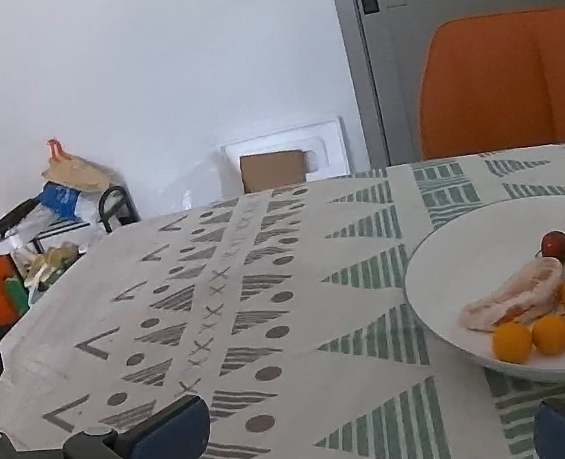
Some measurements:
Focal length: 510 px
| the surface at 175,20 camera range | 177 cm. |
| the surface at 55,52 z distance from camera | 190 cm. |
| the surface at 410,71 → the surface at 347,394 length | 159 cm. |
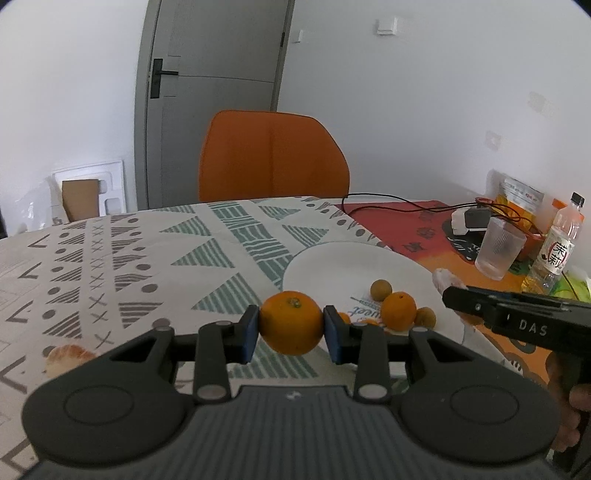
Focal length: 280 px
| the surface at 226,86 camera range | 140 cm. |
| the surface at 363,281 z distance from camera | 34 cm. |
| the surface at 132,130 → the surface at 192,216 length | 126 cm. |
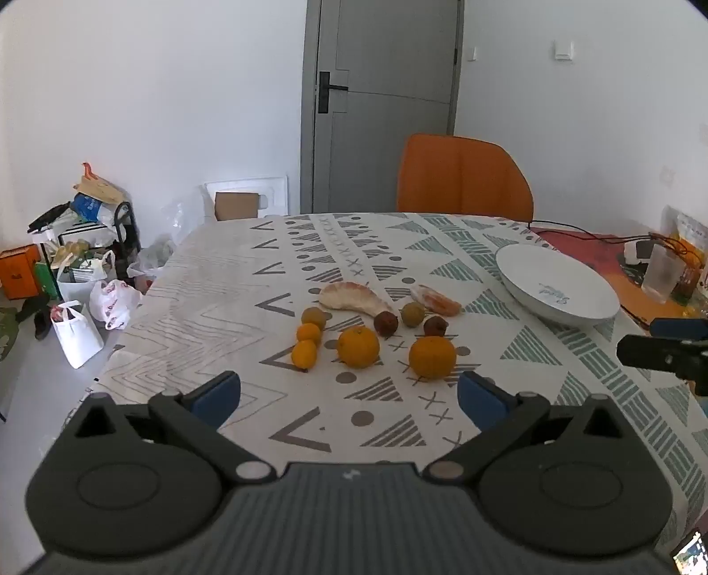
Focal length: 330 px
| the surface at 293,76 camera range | 145 cm. |
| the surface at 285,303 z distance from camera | 37 cm. |
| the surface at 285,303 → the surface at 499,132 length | 148 cm. |
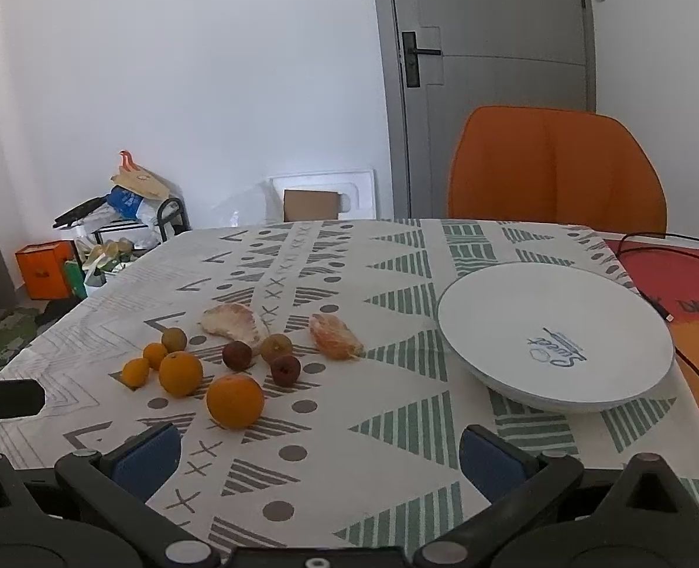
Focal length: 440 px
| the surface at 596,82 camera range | 146 cm. |
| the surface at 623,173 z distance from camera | 76 cm. |
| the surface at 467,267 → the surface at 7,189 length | 284 cm. |
